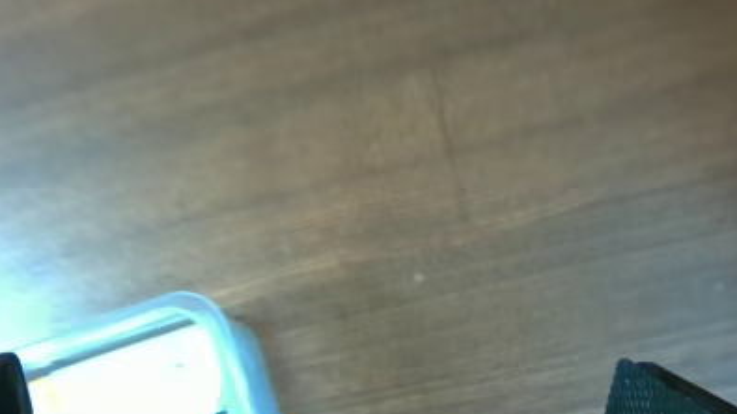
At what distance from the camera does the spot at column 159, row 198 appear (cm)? Depth: 34.9 cm.
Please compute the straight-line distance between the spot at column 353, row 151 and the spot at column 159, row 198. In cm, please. I get 11.7 cm.
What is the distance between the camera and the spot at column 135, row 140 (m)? Maybe 0.356 m.
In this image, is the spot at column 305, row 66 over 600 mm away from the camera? no
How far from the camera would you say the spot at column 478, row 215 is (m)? Around 0.340 m.
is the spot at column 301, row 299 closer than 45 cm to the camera yes
